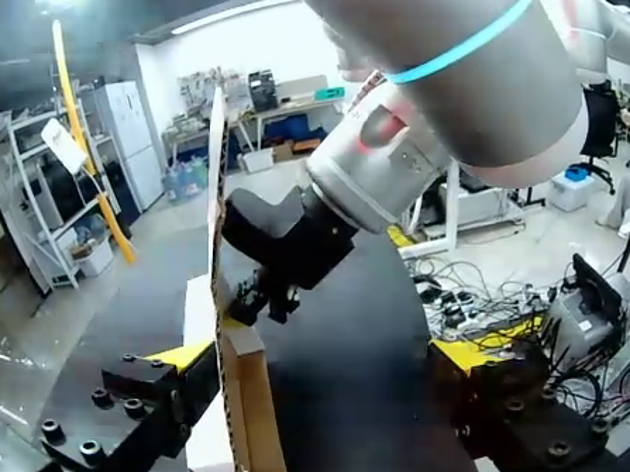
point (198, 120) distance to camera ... 420 cm.
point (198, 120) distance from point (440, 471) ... 491 cm.
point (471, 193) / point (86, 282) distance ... 339 cm.
